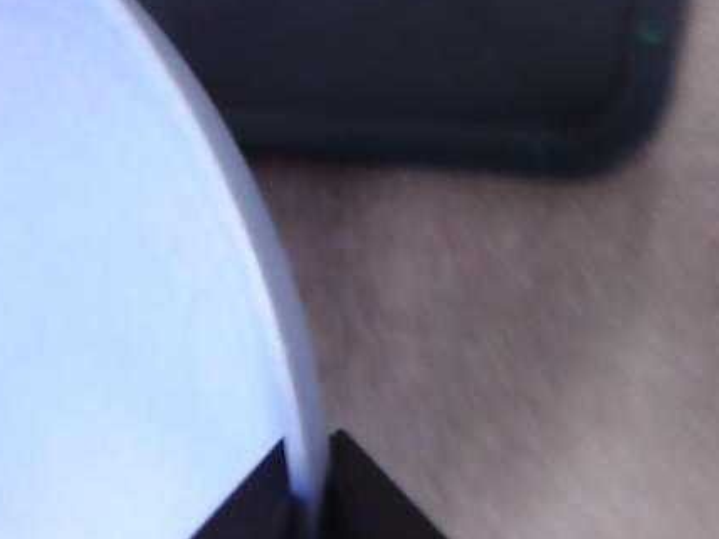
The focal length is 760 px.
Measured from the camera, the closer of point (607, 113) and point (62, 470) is point (62, 470).
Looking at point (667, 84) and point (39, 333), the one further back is point (667, 84).
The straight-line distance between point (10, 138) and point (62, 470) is 7.4cm.
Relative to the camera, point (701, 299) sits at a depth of 20.4cm.
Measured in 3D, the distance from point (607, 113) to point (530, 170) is 2.5cm.
